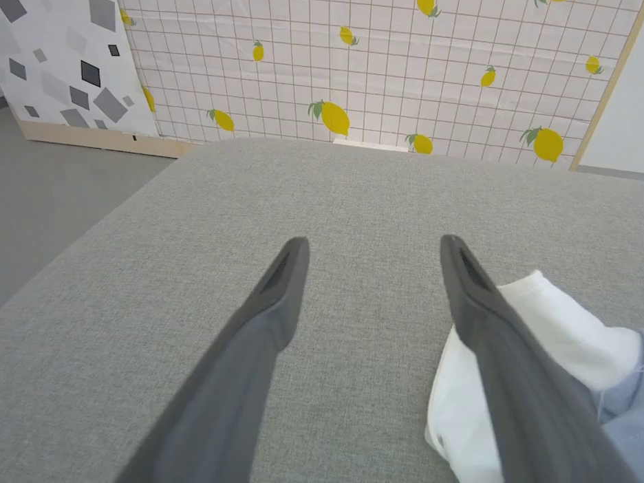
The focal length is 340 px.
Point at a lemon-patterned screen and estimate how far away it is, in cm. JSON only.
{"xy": [369, 62], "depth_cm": 84.4}
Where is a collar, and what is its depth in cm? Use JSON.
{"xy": [563, 324], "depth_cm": 17.4}
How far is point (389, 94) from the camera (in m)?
0.884
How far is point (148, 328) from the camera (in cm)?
22.1
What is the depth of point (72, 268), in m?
0.270
